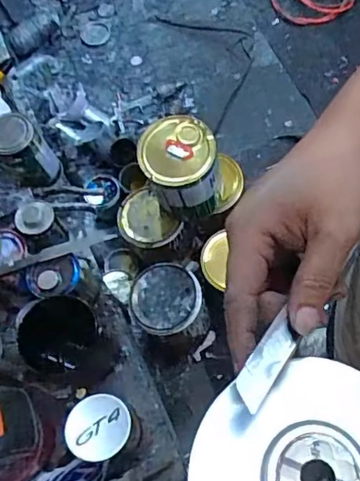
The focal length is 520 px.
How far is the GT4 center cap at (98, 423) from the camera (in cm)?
63.3
